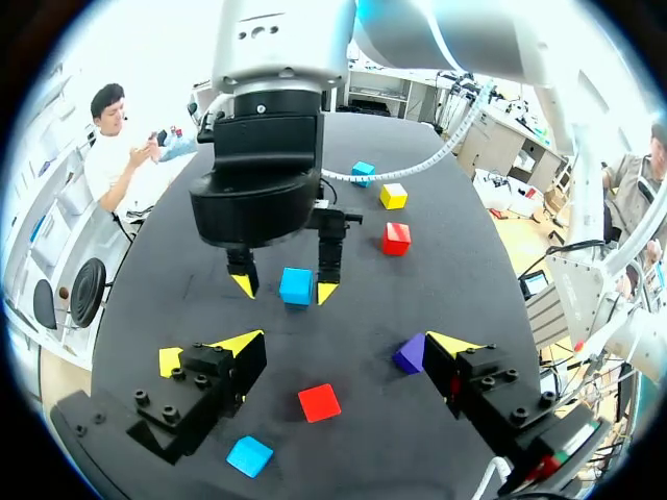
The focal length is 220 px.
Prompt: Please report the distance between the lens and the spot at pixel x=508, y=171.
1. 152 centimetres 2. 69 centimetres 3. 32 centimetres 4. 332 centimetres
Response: 1

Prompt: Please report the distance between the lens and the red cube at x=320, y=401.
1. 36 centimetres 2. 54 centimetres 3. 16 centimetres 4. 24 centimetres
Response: 3

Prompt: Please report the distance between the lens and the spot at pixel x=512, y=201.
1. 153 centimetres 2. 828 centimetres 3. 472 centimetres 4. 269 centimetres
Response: 1

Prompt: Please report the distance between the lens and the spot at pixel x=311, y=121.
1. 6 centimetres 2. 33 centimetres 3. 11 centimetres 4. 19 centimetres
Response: 3

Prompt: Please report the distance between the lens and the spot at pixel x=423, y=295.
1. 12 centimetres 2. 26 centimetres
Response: 2

